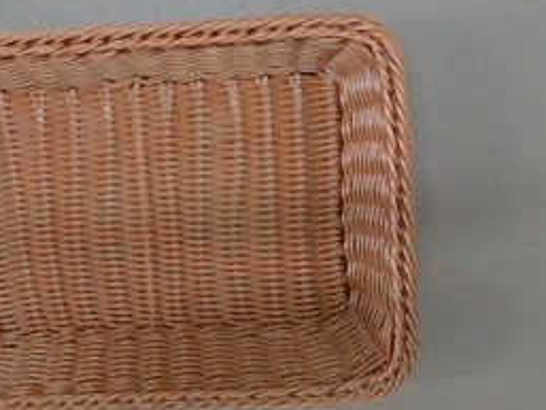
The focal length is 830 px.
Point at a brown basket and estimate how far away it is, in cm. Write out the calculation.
Location: (117, 215)
Opposite edges: (124, 29), (146, 406)
Apparent size = √((146 − 124)² + (406 − 29)²) = 378 px
True size ≈ 23.9 cm
Depth = focal length × true size / apparent size = 830 × 23.9 / 378 = 52.5 cm
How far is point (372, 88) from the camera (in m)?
0.505
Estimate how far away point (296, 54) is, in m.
0.518
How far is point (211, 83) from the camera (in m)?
0.550
